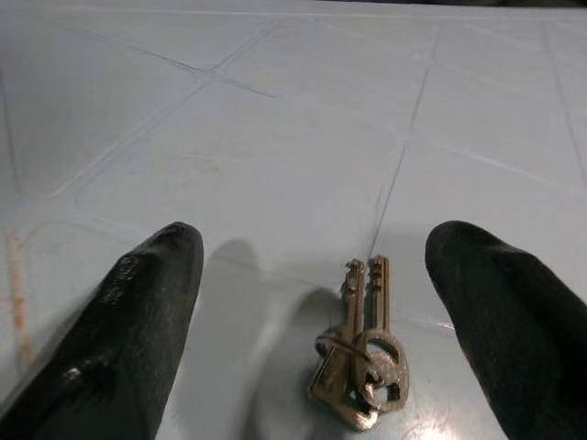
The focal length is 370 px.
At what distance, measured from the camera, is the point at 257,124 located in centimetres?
18.4

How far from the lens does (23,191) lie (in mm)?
132

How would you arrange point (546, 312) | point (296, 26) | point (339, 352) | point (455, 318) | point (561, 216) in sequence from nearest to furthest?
1. point (546, 312)
2. point (455, 318)
3. point (339, 352)
4. point (561, 216)
5. point (296, 26)

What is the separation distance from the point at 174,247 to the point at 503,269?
0.229 ft

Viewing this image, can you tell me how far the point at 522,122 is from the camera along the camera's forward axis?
24.8cm

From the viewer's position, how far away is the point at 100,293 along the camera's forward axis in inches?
2.59

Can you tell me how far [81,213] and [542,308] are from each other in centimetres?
13.8

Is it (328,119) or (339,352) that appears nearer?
(339,352)

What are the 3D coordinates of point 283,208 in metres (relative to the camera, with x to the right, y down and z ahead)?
(-0.005, -0.003, 0.154)

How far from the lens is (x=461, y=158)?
0.674 ft

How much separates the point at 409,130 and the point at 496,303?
15.5 cm

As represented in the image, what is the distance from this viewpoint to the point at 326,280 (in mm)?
136

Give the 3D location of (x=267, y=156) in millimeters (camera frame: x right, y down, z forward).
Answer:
(-13, -28, 171)

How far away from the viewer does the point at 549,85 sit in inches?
11.71

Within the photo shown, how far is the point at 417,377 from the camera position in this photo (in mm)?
119

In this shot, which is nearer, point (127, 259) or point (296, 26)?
point (127, 259)

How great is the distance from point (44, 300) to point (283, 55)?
18.7 cm

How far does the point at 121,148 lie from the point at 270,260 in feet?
0.262

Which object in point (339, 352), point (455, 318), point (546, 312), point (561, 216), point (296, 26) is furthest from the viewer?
point (296, 26)

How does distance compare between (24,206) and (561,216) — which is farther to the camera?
(561,216)

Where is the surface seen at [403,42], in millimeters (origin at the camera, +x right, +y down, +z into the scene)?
(84, -134, 286)

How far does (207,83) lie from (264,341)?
13.9 centimetres

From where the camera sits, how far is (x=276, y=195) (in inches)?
6.20
